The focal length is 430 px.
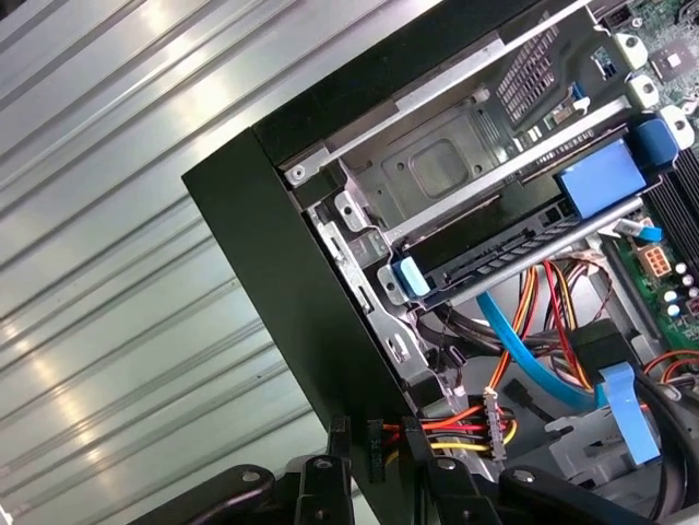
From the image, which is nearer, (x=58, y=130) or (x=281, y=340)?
(x=281, y=340)

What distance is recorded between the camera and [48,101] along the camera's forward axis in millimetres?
367

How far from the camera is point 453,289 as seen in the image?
0.619ft

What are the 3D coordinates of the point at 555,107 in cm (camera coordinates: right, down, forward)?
(10.8, -8.4, 22.5)

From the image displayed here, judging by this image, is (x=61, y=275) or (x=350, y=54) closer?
(x=350, y=54)

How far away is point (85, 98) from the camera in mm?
363

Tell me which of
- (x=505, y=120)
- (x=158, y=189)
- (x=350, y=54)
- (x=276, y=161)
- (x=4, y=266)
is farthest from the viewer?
(x=4, y=266)

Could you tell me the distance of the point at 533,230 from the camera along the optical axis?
0.572 ft

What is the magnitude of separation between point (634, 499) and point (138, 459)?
1.304 feet

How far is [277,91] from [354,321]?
24.5 centimetres

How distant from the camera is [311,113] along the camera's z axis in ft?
0.53

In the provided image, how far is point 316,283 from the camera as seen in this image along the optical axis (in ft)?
0.55

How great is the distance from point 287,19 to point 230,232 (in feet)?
0.80

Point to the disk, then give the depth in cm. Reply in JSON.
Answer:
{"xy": [505, 259], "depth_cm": 18.3}

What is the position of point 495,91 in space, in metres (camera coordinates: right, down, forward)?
(0.100, -0.121, 0.293)

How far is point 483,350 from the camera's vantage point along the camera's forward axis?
261mm

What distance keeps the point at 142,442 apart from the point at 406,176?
322 millimetres

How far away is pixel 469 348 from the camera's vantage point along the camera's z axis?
0.27 meters
